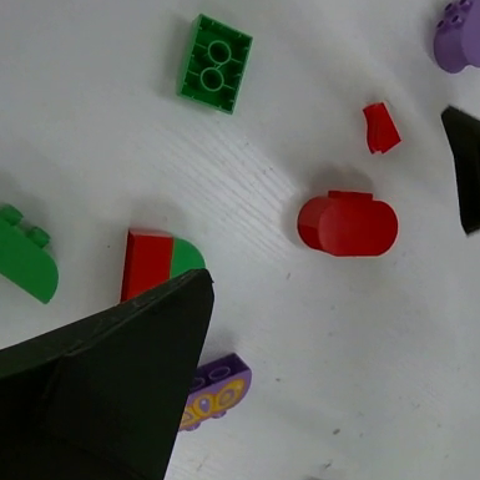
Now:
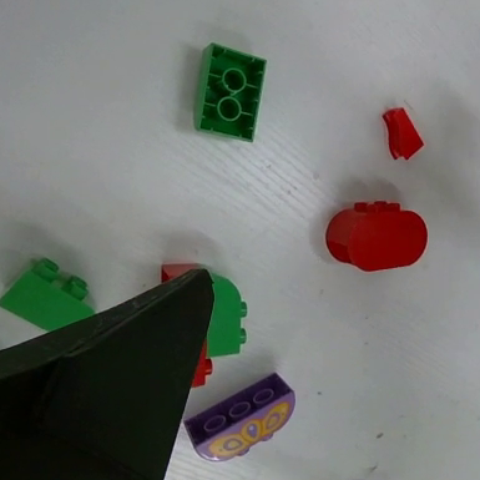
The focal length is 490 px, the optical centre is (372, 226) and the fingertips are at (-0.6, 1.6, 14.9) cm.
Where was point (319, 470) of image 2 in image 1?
[271, 461]
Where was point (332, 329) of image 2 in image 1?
[296, 315]
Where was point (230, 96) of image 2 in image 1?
[213, 67]
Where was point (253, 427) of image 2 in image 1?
[205, 402]
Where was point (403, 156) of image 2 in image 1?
[379, 150]
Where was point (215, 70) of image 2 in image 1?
[201, 40]
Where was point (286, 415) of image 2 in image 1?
[240, 393]
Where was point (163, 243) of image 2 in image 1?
[133, 207]
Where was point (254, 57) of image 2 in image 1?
[241, 33]
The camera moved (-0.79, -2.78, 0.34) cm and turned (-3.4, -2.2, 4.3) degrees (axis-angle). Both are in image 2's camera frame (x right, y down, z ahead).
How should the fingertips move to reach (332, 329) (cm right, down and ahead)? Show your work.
Match in image 1: (296, 315)
Lens distortion: small
Without the rotation = (296, 315) rotated by (3.4, 2.2, -4.3) degrees = (321, 290)
Shift in y = 290 - 329 = -39 px
Pixels from centre = 290 - 226 = 64 px
Depth = (focal length · move down - pixels from centre · move ahead) / shift = (490 · (-2.78) - 64 · 0.34) / (-39) = (-1362.2 - 21.76) / (-39) = -1383.96 / (-39) = 35.5 cm
Right of the camera = (x - centre x) · depth / focal length = (332 - 372) · 35.5 / 490 = -2.9 cm
Down from the camera = (y - centre y) · depth / focal length = (329 - 226) · 35.5 / 490 = 7.5 cm
From the fingertips = (right, down, depth) - fingertips = (-2.9, 7.5, 35.5) - (-0.6, 1.6, 14.9) = (-2.3, 5.9, 20.6) cm
Between the fingers? no
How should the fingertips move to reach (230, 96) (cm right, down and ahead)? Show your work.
Match in image 1: (213, 67)
Lens distortion: small
Without the rotation = (213, 67) rotated by (3.4, 2.2, -4.3) degrees = (218, 48)
Shift in y = 48 - 96 = -48 px
Pixels from centre = 48 - 226 = -178 px
Depth = (focal length · move down - pixels from centre · move ahead) / shift = (490 · (-2.78) - (-178) · 0.34) / (-48) = (-1362.2 - (-60.52)) / (-48) = -1301.68 / (-48) = 27.1 cm
Right of the camera = (x - centre x) · depth / focal length = (230 - 372) · 27.1 / 490 = -7.9 cm
Down from the camera = (y - centre y) · depth / focal length = (96 - 226) · 27.1 / 490 = -7.2 cm
From the fingertips = (right, down, depth) - fingertips = (-7.9, -7.2, 27.1) - (-0.6, 1.6, 14.9) = (-7.3, -8.8, 12.2) cm
Between the fingers? no
